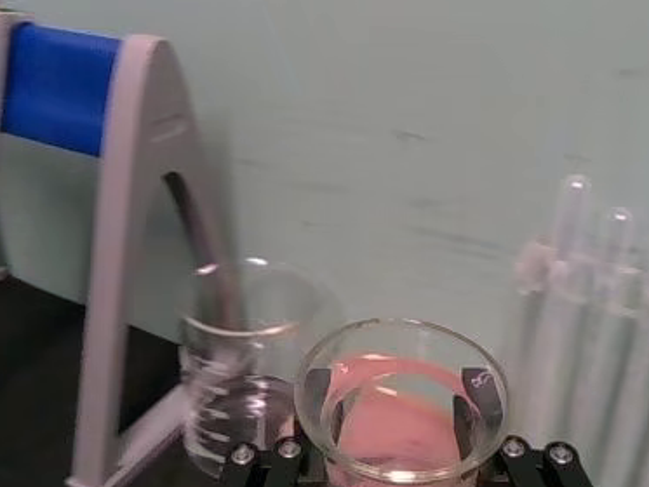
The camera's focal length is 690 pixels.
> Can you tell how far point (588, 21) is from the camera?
33.5 centimetres
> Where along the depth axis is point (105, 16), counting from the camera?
50.2 centimetres
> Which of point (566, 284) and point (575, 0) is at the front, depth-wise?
point (575, 0)
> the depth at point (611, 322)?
38.9 centimetres
